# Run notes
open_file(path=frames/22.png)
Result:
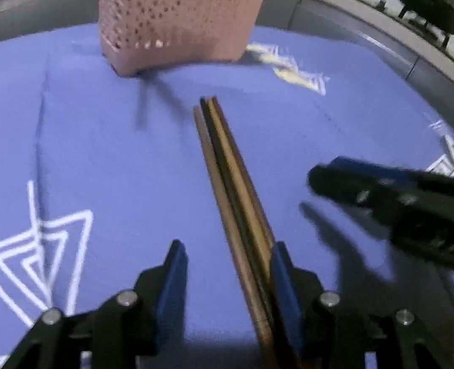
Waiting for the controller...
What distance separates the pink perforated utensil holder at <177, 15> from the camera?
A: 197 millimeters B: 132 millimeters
A
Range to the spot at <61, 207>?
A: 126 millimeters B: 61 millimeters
A
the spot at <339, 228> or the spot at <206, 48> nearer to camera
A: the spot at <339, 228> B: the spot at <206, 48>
A
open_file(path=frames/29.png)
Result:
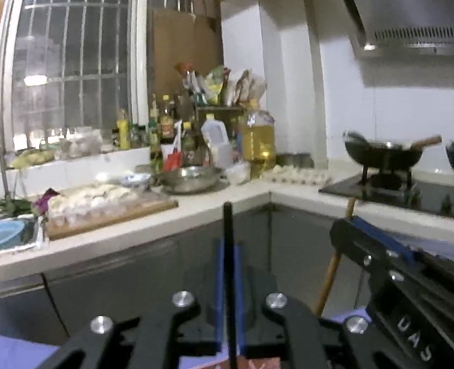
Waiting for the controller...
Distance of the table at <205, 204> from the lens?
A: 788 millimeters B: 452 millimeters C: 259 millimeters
A
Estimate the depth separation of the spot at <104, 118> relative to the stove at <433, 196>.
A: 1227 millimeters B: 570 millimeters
B
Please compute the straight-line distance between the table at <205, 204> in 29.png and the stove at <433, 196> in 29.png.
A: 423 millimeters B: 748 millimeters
B
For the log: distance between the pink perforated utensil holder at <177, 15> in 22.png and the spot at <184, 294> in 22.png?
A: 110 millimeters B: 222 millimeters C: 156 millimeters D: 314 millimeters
B
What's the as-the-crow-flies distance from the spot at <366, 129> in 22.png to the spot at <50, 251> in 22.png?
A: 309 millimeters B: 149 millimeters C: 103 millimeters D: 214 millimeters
A
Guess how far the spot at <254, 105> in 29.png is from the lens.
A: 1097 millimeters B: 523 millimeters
A
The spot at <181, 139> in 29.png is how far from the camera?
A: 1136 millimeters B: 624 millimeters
A
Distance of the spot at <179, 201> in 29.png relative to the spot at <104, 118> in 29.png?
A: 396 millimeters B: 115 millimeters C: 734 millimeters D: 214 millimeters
C
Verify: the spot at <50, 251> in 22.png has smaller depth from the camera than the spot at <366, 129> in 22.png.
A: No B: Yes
B
